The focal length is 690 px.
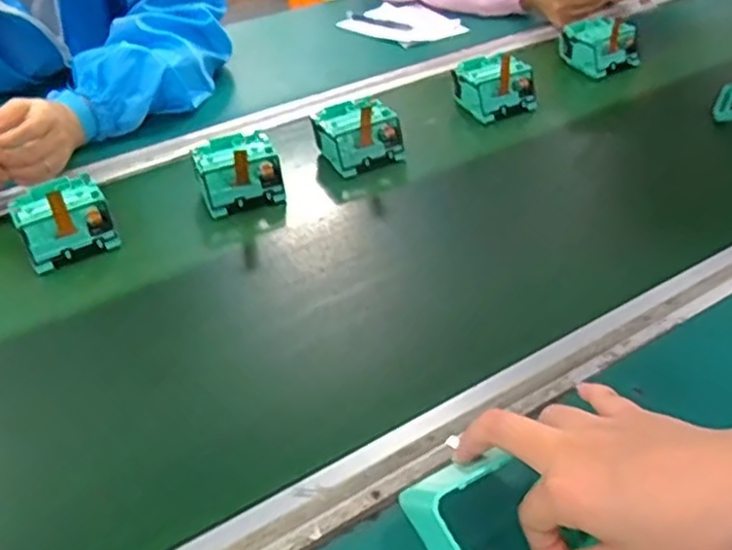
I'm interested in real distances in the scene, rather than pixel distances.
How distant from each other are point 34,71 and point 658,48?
84.8cm

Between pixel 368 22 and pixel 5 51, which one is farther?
pixel 368 22

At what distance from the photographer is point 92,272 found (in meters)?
0.574

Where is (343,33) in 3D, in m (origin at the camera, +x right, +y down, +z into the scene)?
(-0.034, -0.350, 0.989)

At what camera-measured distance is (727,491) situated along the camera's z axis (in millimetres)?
277

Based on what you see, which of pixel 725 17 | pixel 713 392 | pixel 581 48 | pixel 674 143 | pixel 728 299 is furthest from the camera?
pixel 725 17

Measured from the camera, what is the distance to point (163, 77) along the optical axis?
28.92 inches

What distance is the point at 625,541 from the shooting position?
0.291 m

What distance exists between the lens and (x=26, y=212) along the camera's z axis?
0.570m

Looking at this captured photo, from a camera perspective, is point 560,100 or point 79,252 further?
point 560,100

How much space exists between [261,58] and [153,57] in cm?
32.4

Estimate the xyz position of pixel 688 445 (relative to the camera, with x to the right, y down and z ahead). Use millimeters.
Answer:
(133, 70, 290)

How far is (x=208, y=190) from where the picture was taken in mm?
625

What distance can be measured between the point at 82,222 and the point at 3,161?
0.112 meters

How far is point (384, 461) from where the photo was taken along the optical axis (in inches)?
16.27

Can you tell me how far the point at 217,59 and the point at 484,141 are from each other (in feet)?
1.118

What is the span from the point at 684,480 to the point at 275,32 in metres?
0.939

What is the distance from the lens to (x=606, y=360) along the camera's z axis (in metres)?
0.474

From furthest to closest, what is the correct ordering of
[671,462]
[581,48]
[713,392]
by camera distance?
[581,48] > [713,392] > [671,462]

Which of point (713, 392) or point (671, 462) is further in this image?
point (713, 392)

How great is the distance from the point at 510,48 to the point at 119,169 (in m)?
0.533

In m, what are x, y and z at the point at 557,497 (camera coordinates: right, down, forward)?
(0.083, 0.096, 0.304)

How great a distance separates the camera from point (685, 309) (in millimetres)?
506
